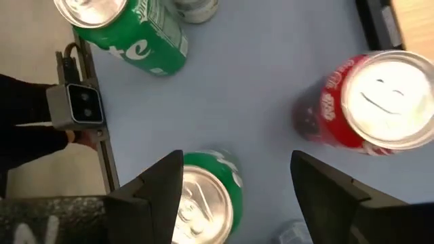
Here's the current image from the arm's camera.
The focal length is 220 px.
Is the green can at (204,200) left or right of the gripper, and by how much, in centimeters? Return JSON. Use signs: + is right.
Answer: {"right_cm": -2.0}
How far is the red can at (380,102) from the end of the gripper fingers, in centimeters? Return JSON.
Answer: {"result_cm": 7.9}
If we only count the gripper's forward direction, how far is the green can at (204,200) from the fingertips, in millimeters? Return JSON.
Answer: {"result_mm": 6}
